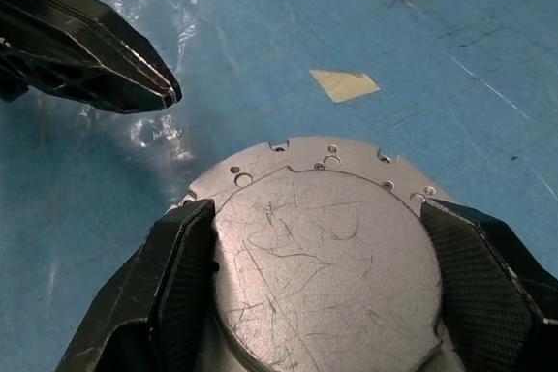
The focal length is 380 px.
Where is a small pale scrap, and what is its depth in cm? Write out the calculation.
Pixel: (341, 85)
Opposite edges: (321, 85), (379, 89)
Apparent size = sqrt((379 - 321)^2 + (89 - 85)^2) = 58 px
Physical size ≈ 2.9 cm
Distance = focal length * physical size / apparent size = 380 * 2.9 / 58 = 19.0 cm
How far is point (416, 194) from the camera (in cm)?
10.5
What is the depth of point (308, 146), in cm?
11.7
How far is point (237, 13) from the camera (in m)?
0.239
